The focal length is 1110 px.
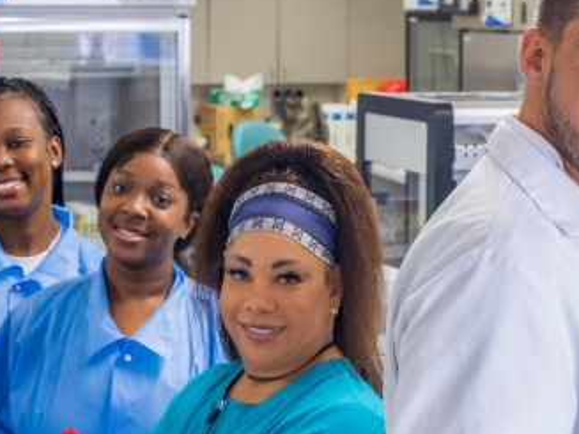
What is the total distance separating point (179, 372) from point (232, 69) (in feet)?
23.5

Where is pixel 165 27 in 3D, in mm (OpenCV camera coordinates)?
(-398, -613, 3695)

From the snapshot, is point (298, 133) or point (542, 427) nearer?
point (542, 427)

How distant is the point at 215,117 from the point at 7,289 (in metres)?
6.16

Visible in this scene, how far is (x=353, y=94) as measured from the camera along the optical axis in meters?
8.61

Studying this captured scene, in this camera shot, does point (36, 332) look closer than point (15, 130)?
Yes

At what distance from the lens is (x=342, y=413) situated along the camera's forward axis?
1283 mm

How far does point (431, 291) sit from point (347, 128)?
5912mm

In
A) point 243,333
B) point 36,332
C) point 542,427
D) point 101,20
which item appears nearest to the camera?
point 542,427

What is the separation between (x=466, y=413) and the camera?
3.14ft

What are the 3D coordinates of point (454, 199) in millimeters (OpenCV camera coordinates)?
(169, -18, 1137)

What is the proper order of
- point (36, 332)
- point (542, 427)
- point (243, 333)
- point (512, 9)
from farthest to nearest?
point (512, 9), point (36, 332), point (243, 333), point (542, 427)

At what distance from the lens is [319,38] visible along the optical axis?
9124 mm

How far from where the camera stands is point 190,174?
82.4 inches

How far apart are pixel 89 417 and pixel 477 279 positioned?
3.70 feet

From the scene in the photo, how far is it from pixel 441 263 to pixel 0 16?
2871 mm

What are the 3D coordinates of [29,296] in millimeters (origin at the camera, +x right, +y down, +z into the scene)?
(-506, 157, 2220)

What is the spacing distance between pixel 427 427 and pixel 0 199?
158cm

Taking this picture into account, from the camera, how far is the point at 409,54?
18.3 ft

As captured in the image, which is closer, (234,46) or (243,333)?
(243,333)

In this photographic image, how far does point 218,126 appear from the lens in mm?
8312

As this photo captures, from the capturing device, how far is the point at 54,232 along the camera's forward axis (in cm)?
250

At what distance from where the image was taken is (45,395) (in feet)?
6.44
